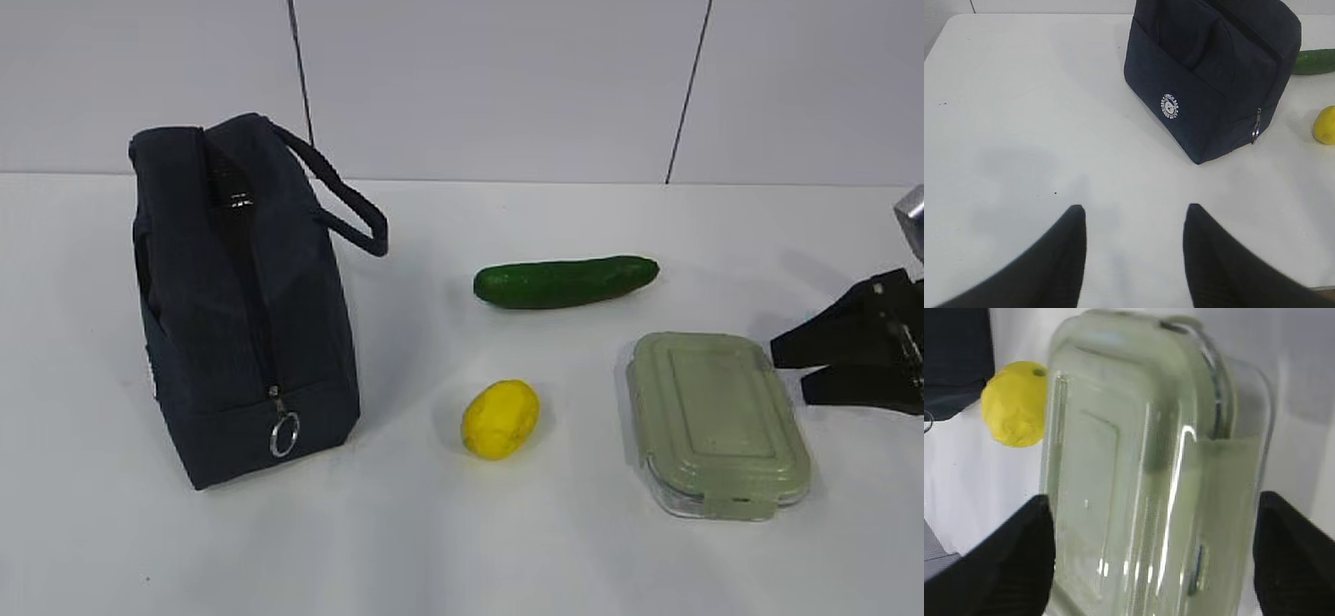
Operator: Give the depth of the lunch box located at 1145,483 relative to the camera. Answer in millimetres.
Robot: 153
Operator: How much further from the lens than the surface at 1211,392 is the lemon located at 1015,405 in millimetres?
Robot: 154
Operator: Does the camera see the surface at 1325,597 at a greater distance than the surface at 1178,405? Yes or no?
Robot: no
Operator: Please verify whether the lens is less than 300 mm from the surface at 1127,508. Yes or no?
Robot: yes
